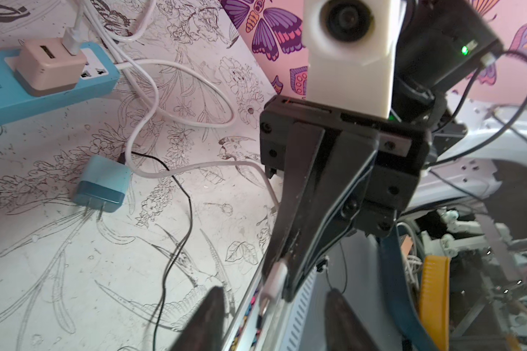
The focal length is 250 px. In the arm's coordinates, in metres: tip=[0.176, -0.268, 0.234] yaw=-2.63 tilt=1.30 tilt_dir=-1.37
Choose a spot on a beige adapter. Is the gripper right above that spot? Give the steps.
Beige adapter: pixel (49, 70)
Spot straight below the gripper: (276, 301)
Offset right in the image ≈ -0.123 m
Offset up in the image ≈ 0.169 m
Image right, in the arm's axes = (cos(yaw), sin(yaw)) = (cos(-2.63), sin(-2.63)) = (-0.872, -0.490)
Image up, in the arm's axes = (-sin(yaw), cos(yaw)) = (0.490, -0.872)
Move = offset right × image right + offset up × image up = -0.123 × (-0.872, -0.490) + 0.169 × (0.490, -0.872) = (0.190, -0.087) m
New position = tip + move = (0.176, -0.268) + (0.190, -0.087) = (0.366, -0.355) m
Distance to move = √(0.190² + (-0.087)²) = 0.209 m
Lined up (within 0.02 m)? 0.209 ≥ 0.02, so no
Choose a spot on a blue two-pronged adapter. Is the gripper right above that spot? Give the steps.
Blue two-pronged adapter: pixel (105, 179)
Spot straight below the gripper: (276, 301)
Offset right in the image ≈ -0.044 m
Offset up in the image ≈ 0.128 m
Image right, in the arm's axes = (cos(yaw), sin(yaw)) = (cos(-2.63), sin(-2.63)) = (-0.872, -0.490)
Image up, in the arm's axes = (-sin(yaw), cos(yaw)) = (0.490, -0.872)
Move = offset right × image right + offset up × image up = -0.044 × (-0.872, -0.490) + 0.128 × (0.490, -0.872) = (0.101, -0.090) m
New position = tip + move = (0.176, -0.268) + (0.101, -0.090) = (0.277, -0.358) m
Distance to move = √(0.101² + (-0.090)²) = 0.135 m
Lined up (within 0.02 m)? 0.135 ≥ 0.02, so no
